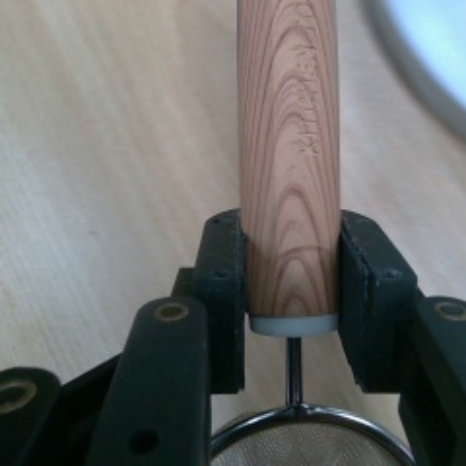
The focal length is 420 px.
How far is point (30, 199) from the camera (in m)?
0.143
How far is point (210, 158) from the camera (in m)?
0.140
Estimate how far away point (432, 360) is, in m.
0.066
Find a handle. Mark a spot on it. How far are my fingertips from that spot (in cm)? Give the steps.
Where the fingertips would meet: at (296, 257), depth ~ 11.2 cm
Handle: at (290, 146), depth ~ 9.1 cm
Ahead = object depth - fingertip depth = 9.1 - 11.2 = -2.1 cm
Right of the fingertips ~ -0.3 cm
Down from the fingertips ~ -2.5 cm
Distance = sqrt(ahead**2 + right**2 + down**2) = sqrt((-2.1)**2 + (-0.3)**2 + (-2.5)**2) = 3.3 cm
